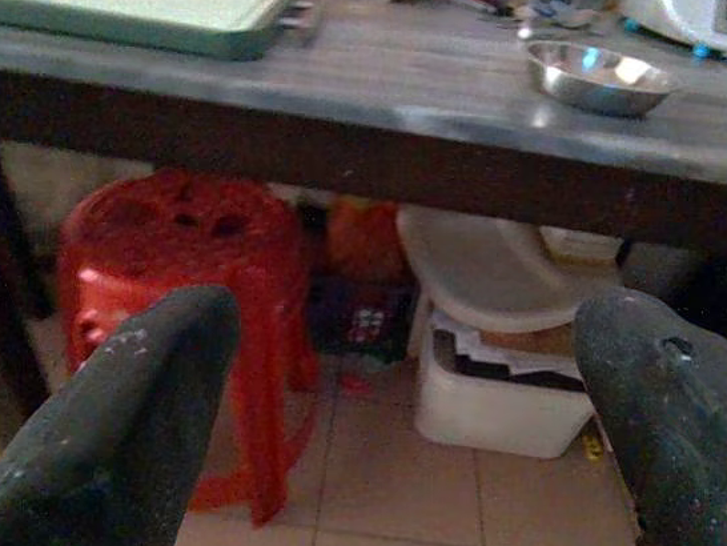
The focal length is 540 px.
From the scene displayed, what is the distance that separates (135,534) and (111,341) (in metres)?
0.025

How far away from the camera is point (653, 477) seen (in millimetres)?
72

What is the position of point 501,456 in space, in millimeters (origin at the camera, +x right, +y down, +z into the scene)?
(264, 351, 1009)

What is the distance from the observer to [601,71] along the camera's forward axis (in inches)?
19.84

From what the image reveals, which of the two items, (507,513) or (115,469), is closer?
(115,469)

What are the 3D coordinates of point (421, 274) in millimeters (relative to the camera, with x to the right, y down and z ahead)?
(97, 4, 890)

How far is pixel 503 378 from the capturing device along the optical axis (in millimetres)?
911

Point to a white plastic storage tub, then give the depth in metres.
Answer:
(502, 393), 0.925 metres

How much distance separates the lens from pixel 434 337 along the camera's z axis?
90.5cm

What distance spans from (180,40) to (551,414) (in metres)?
0.839

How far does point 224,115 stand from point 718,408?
1.314ft

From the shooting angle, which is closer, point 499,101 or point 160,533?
point 160,533

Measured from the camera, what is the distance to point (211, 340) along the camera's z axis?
85 millimetres

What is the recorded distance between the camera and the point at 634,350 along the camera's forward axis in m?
0.078

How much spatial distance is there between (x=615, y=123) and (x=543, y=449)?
2.440ft

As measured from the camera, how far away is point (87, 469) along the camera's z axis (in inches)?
2.24

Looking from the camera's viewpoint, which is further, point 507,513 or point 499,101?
point 507,513

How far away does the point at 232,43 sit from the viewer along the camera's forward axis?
41.0 cm
